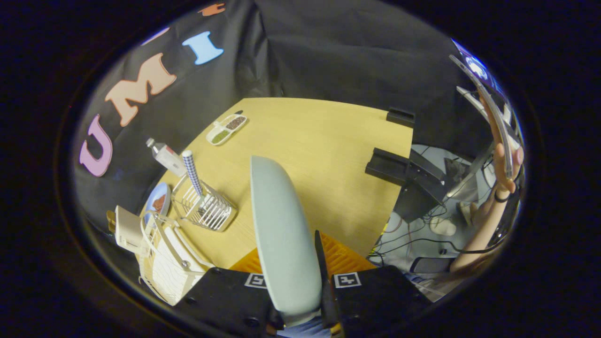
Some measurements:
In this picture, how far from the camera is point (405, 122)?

Looks like 0.299 m.

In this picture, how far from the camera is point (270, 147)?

Looks like 0.385 m.

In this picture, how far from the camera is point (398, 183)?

Looks like 0.236 m.

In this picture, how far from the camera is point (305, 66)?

Looks like 0.735 m.

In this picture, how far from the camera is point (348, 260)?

Looks like 0.085 m.

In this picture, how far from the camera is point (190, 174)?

Looks like 0.171 m.

